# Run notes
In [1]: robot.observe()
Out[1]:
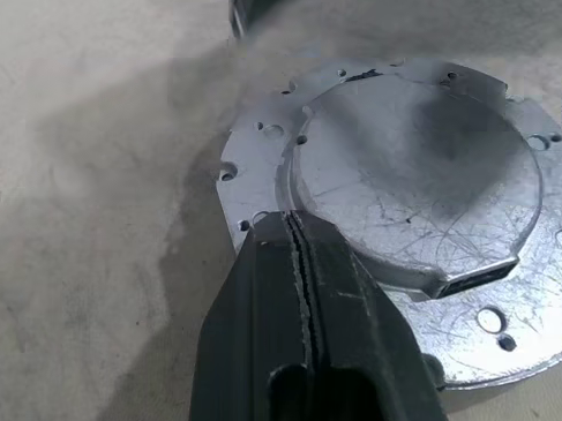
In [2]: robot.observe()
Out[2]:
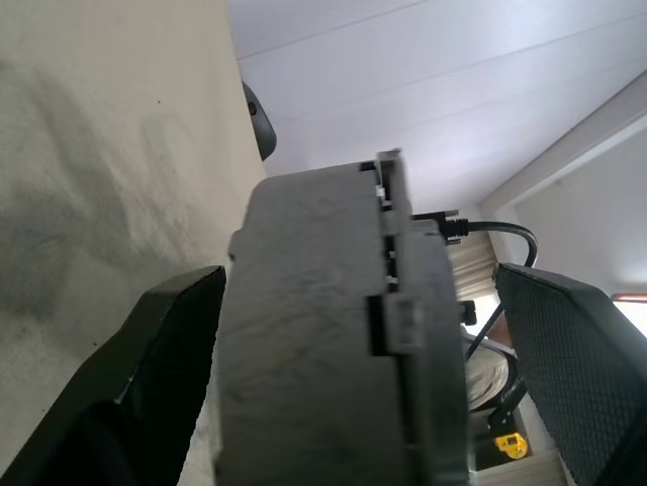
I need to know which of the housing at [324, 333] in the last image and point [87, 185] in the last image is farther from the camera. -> point [87, 185] in the last image
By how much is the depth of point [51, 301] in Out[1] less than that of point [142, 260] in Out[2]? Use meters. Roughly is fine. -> 0.11m
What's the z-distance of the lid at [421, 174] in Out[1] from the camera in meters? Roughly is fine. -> approximately 0.11m
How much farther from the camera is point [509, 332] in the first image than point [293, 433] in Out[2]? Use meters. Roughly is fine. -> 0.02m
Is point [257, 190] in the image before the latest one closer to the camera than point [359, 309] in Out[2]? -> nope
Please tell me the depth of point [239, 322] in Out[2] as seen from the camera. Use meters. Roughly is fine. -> approximately 0.07m
